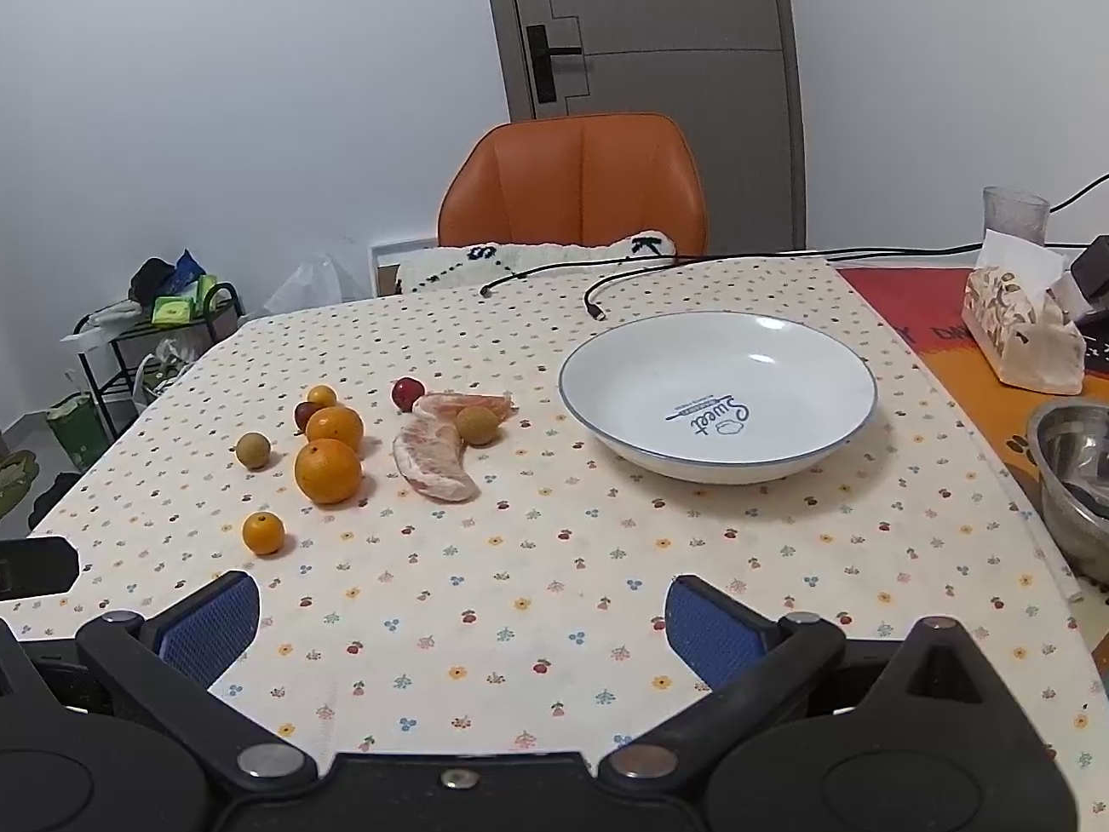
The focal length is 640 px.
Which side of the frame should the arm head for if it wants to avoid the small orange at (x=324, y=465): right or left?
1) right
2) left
1) right
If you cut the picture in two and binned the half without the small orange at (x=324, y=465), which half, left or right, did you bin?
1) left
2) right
2) right
